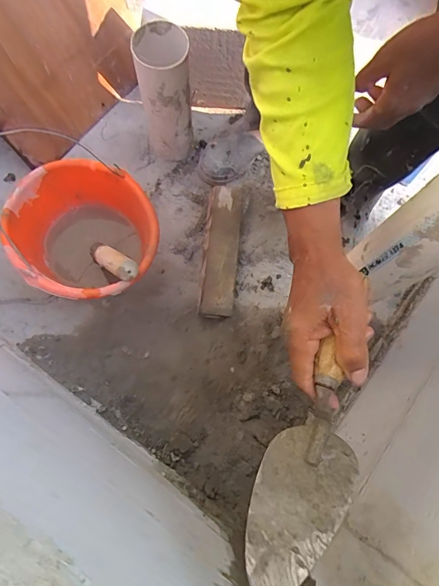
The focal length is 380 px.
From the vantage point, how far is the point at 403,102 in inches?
16.04

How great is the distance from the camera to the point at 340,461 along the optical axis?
0.319 meters

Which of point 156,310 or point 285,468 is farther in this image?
point 156,310

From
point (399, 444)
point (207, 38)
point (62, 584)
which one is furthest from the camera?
point (207, 38)

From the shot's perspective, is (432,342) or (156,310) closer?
(432,342)

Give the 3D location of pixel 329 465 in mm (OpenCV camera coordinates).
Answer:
(90, 143, 318)

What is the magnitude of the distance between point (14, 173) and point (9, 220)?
0.251 metres

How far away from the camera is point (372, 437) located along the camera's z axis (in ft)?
1.674

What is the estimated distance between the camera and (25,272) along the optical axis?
55.4cm

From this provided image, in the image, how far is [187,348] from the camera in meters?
0.711

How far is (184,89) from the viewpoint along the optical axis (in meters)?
0.621

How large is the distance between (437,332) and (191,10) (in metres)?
0.992

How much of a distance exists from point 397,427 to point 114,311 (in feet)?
1.661

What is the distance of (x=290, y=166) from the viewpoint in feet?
1.095

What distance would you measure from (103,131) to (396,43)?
0.613 metres

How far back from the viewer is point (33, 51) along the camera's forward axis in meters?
0.664

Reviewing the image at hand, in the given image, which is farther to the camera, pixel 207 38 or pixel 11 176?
pixel 11 176

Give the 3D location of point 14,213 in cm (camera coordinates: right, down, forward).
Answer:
(-33.8, -13.0, 61.2)

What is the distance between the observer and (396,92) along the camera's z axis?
400 millimetres

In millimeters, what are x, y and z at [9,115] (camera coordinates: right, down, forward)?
(-383, -322, 677)

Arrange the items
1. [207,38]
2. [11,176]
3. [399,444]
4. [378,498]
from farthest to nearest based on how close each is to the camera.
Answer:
[11,176]
[207,38]
[399,444]
[378,498]

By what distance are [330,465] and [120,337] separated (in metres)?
0.481

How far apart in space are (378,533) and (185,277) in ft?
1.690
